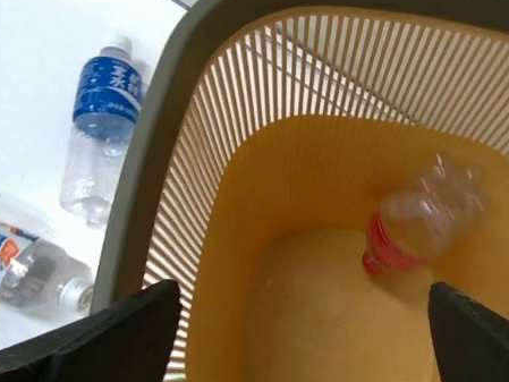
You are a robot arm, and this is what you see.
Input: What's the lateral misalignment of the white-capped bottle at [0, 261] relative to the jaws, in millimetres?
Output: Left 273 millimetres
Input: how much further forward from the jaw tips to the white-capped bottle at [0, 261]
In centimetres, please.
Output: 14.5 centimetres
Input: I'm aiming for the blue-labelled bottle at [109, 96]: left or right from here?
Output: Left
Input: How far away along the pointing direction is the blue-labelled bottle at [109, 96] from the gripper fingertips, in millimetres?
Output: 312 millimetres
